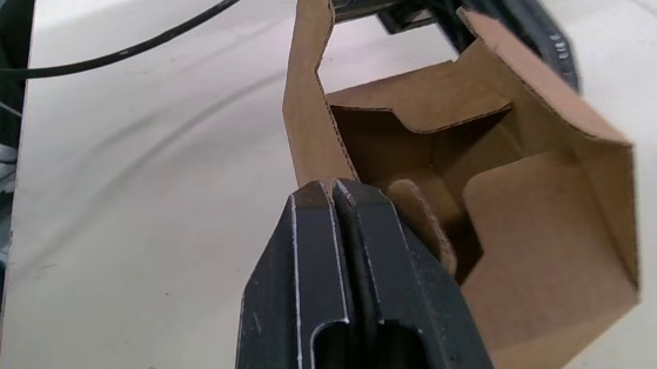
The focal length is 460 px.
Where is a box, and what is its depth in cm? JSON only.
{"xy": [505, 172], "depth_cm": 11.1}
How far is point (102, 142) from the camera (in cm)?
26.4
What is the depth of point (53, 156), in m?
0.27
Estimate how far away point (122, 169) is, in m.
0.25
